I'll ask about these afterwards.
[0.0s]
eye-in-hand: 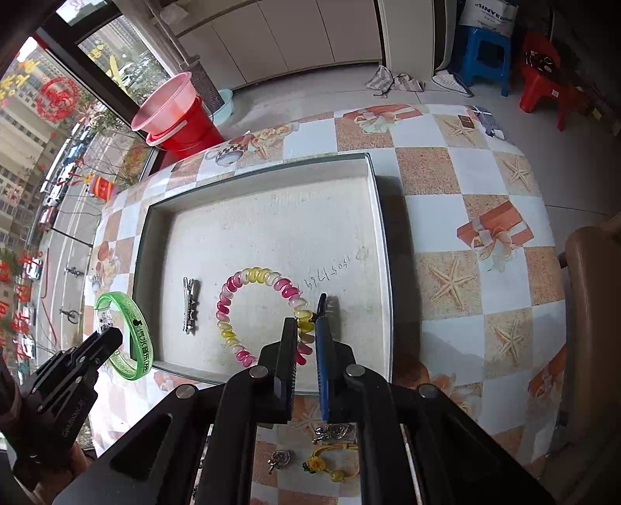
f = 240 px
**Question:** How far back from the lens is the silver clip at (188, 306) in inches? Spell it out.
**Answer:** ten inches

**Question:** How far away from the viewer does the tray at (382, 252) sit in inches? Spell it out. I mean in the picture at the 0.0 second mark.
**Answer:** seven inches

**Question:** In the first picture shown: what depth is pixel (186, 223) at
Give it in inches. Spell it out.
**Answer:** eleven inches

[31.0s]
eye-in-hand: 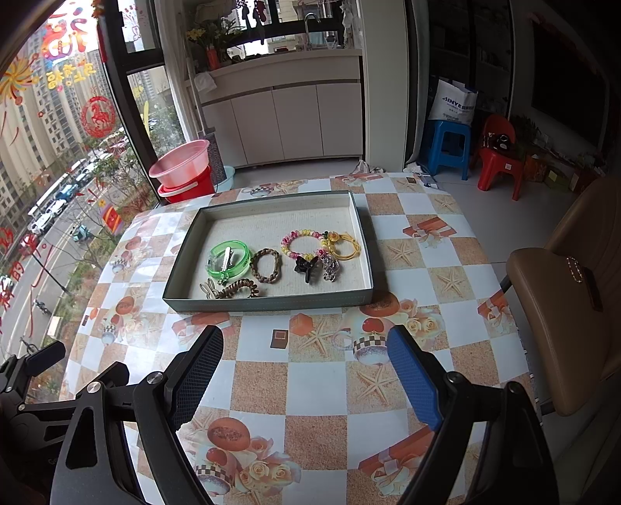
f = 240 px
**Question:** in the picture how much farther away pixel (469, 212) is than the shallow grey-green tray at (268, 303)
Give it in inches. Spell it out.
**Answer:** thirty-six inches

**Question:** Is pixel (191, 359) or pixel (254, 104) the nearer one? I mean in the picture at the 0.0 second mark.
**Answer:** pixel (191, 359)

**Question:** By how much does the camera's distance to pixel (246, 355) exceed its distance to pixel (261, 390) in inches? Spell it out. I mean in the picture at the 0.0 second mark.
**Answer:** three inches

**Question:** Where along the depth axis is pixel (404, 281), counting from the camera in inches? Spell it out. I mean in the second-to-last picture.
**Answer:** eight inches

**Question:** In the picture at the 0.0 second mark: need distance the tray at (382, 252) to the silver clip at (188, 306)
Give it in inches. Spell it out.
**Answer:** eight inches

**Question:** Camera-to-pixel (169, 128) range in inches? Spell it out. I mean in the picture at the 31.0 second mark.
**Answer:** fifty-two inches

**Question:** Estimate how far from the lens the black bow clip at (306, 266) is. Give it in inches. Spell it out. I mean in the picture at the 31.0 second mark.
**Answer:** thirteen inches

